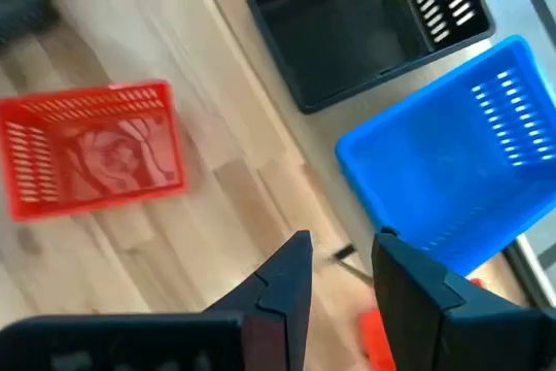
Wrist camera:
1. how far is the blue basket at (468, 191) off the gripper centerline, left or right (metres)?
Right 0.122 m.
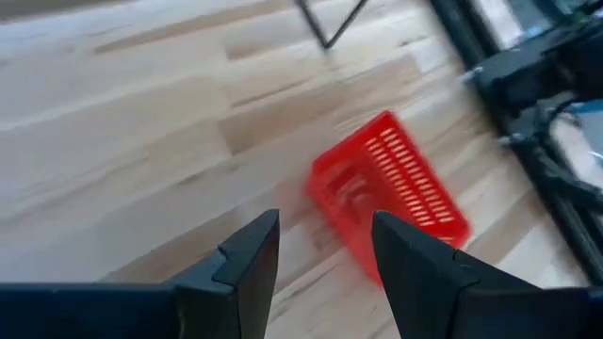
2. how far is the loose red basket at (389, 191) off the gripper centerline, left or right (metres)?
Right 0.087 m.
